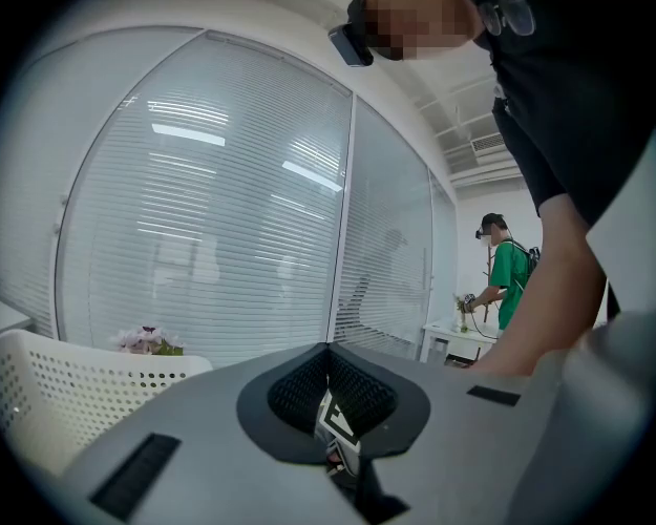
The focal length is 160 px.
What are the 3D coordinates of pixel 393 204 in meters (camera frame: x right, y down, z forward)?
(0.416, -0.374, 0.944)

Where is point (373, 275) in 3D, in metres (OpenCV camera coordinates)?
(0.237, 0.069, 0.815)

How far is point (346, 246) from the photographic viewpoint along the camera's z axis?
2.345ft

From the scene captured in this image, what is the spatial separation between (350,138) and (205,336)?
1115mm

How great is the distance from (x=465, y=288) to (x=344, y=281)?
2.120m

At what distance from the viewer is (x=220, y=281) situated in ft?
1.467

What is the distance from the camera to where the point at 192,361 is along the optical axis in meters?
0.168

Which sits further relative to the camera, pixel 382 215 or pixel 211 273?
pixel 382 215

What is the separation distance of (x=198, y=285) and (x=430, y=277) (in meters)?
1.559

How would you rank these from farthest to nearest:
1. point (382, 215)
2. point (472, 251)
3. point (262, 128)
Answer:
point (472, 251), point (382, 215), point (262, 128)

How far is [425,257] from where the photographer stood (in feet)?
3.908

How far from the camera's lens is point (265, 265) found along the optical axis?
52.8 cm

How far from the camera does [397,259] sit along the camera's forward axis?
94.9 centimetres

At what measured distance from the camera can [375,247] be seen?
82.9cm

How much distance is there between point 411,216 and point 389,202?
28.7 centimetres

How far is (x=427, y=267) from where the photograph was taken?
4.002ft

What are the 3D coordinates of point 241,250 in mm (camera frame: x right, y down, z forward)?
(-284, -41, 485)

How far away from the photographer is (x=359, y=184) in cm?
77.4

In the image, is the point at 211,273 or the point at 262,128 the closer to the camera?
the point at 211,273

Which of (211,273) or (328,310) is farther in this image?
(328,310)

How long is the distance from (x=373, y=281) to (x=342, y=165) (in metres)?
0.616

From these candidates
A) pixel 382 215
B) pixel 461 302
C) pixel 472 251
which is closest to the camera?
pixel 382 215

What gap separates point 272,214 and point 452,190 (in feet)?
8.778
